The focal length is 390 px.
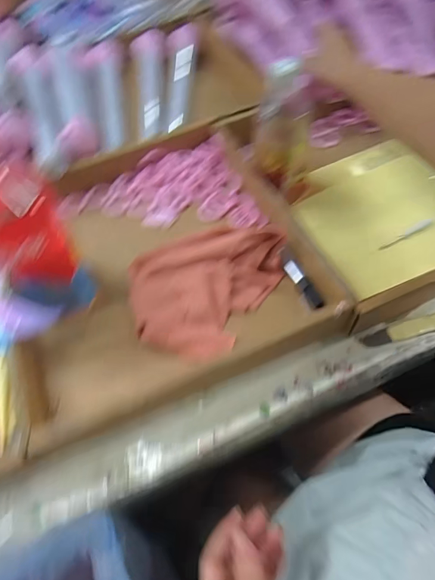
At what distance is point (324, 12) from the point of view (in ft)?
2.44

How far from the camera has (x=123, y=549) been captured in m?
0.33

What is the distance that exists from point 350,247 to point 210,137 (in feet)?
0.89

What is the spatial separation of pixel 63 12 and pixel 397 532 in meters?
1.07

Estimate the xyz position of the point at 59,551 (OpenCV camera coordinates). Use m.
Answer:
(-0.133, 0.221, 0.332)

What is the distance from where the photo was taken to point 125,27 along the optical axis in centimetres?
82.2

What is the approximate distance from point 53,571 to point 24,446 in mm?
104

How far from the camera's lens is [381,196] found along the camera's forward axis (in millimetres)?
561

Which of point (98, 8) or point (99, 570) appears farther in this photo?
point (98, 8)

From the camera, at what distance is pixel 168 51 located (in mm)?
801

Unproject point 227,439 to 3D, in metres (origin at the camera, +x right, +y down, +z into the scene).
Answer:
(0.011, 0.151, 0.397)

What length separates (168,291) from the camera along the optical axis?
478 mm

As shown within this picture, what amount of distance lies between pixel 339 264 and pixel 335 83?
277 millimetres

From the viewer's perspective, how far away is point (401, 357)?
437 mm

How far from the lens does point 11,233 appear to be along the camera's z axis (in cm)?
36.7

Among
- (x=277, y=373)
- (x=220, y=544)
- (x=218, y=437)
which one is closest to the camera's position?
(x=220, y=544)

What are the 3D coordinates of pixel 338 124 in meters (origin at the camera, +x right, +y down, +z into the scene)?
(0.202, -0.275, 0.654)

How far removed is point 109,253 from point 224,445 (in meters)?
0.29

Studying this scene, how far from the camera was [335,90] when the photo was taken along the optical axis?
0.57 m

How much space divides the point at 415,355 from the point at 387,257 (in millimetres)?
133

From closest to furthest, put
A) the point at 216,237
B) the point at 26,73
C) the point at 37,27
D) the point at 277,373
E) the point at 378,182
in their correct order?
1. the point at 277,373
2. the point at 216,237
3. the point at 378,182
4. the point at 26,73
5. the point at 37,27

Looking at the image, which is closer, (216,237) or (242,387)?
(242,387)

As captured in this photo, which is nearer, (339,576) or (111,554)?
(339,576)
